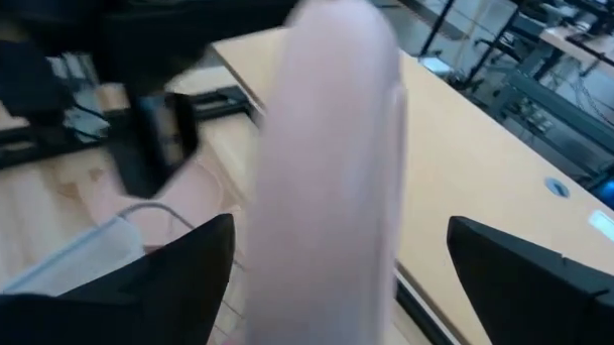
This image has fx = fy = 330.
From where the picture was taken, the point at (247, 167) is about 67.0 centimeters away.
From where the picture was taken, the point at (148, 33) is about 11.7 centimeters away.
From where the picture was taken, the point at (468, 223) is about 9.6 centimeters away.
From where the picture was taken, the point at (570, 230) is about 80.1 centimeters away.
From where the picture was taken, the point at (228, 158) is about 67.5 centimeters away.
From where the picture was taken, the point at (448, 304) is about 57.8 centimeters away.
